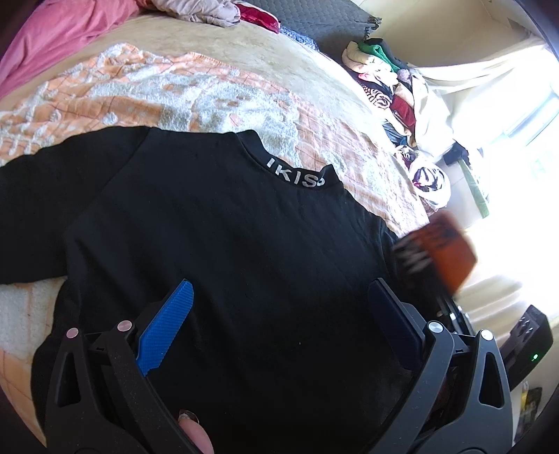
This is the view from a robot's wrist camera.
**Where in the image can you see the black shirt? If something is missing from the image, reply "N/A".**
(210,227)

